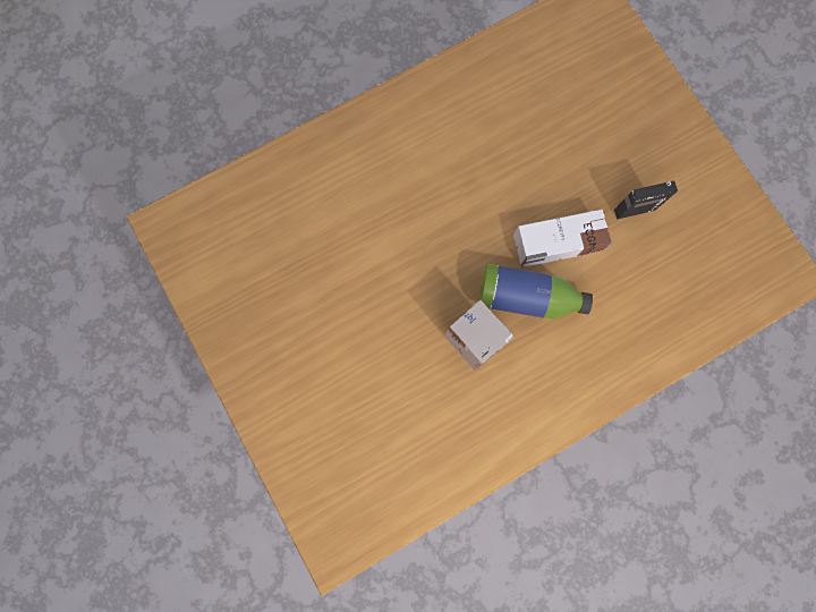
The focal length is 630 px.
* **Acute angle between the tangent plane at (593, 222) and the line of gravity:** 90°
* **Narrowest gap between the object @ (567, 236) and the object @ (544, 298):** 1.3 cm
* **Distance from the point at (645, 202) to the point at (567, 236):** 11.7 cm
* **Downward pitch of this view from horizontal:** 79°
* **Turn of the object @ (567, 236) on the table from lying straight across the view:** 12°
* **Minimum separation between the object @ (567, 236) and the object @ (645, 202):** 3.4 cm
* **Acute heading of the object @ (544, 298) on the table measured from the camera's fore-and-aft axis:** 81°
